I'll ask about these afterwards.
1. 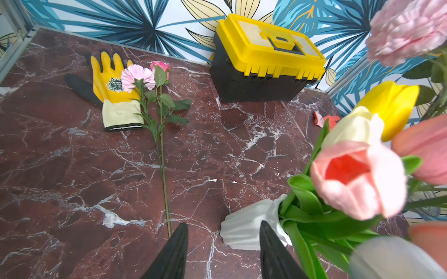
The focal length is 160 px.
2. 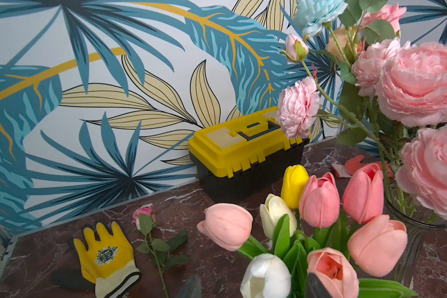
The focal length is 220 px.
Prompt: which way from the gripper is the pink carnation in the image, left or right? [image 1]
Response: left

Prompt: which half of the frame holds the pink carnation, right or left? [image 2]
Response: right

